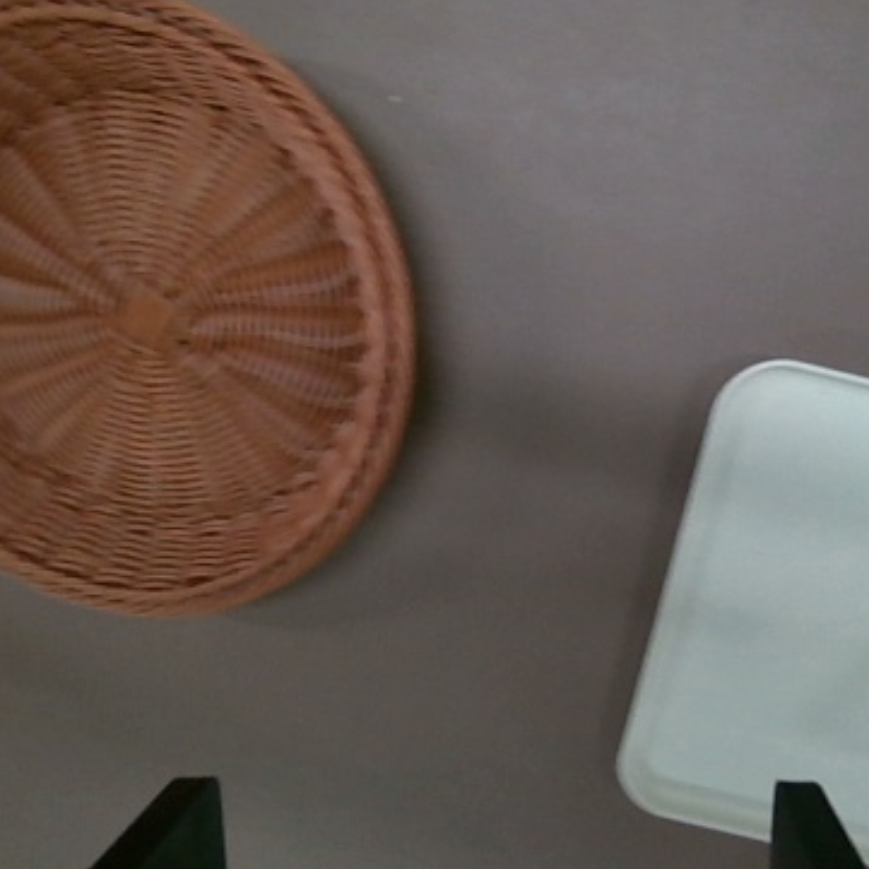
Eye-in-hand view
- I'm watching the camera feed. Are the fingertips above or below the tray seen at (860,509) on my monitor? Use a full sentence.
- The fingertips appear below the tray seen at (860,509) in the image.
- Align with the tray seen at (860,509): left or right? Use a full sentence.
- For alignment with the tray seen at (860,509), the direction of travel is right.
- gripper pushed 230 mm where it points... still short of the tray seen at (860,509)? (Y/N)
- Y
